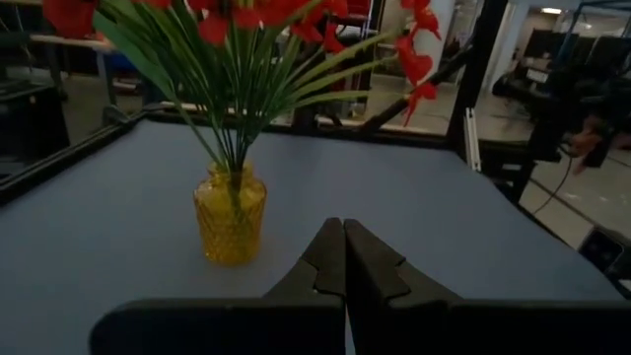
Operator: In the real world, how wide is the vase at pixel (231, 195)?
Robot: approx. 6.6 cm
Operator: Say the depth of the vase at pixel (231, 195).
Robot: approx. 31.3 cm
